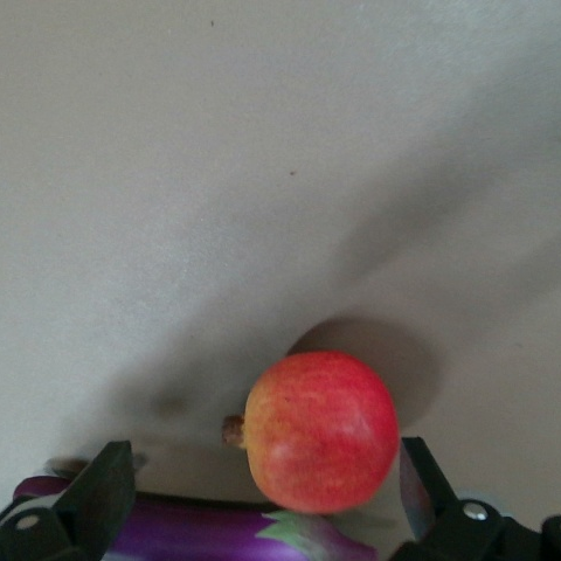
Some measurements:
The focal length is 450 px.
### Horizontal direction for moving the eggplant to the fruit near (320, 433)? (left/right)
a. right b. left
a. right

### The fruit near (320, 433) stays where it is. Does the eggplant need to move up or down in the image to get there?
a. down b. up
b. up

